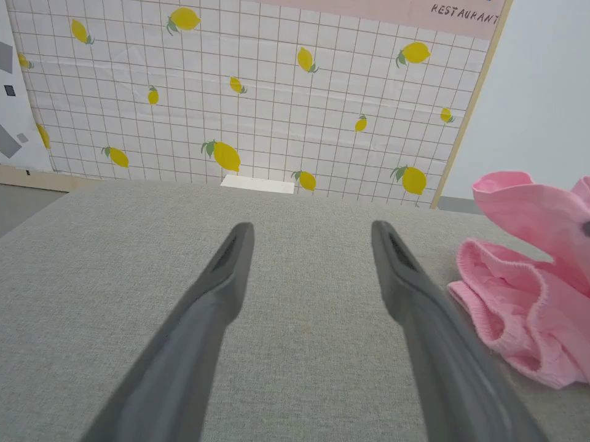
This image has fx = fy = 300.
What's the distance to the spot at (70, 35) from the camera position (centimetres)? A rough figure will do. Around 76 centimetres.
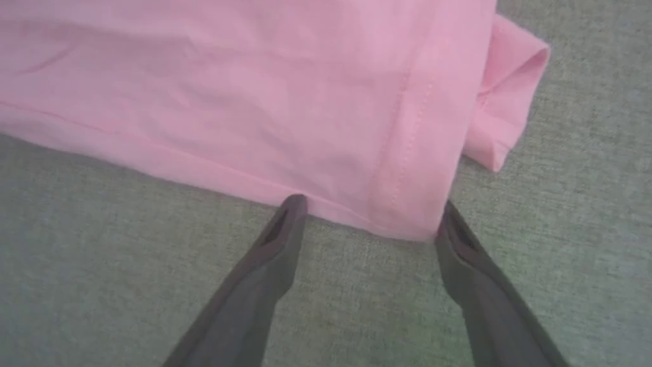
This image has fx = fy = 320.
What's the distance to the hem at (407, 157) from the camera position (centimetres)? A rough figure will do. Around 9 centimetres.
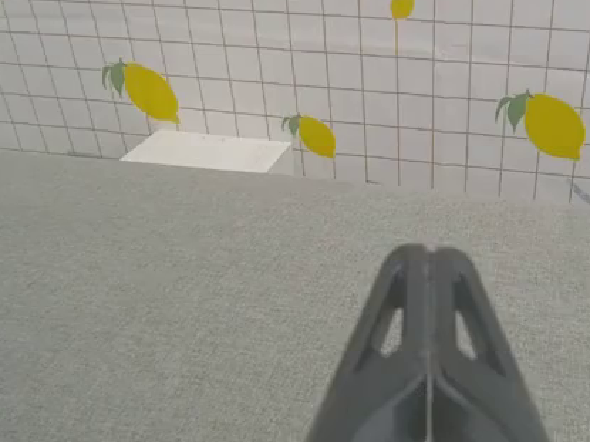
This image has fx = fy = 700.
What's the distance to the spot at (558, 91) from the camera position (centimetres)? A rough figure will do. Around 85 centimetres.
